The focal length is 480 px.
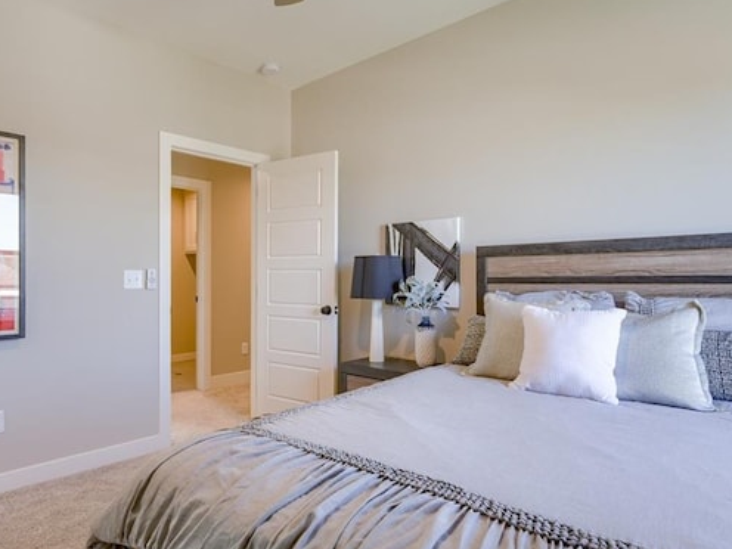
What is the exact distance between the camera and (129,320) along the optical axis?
9.94 ft

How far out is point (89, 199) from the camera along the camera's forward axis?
284 centimetres

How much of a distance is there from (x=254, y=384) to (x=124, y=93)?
7.57 feet

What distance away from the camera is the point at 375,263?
10.3 feet

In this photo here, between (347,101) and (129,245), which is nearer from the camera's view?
(129,245)

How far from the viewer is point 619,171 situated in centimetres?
255

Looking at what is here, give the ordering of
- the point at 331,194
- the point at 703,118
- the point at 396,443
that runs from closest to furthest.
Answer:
the point at 396,443
the point at 703,118
the point at 331,194

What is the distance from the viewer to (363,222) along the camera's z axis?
3611 millimetres

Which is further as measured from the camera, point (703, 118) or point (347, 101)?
point (347, 101)

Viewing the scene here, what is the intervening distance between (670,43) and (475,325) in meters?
1.65

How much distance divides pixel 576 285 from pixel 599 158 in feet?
2.22

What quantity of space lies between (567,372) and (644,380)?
0.26 metres

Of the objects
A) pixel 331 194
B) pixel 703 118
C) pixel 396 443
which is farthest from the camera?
pixel 331 194

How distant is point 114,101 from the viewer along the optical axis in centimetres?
297

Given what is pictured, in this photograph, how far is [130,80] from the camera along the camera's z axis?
9.99 feet

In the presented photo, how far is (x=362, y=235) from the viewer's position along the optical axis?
362 centimetres

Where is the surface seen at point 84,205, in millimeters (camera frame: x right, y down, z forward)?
(-1720, -419, 2815)

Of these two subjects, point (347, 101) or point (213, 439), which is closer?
point (213, 439)

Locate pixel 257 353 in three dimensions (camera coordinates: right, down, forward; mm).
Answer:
(-884, 641, 3796)

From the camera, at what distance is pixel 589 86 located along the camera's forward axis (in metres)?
2.65

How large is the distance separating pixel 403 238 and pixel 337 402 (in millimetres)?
1865

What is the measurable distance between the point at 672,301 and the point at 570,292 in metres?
0.42

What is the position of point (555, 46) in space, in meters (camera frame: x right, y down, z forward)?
(1.05, -1.27, 2.77)
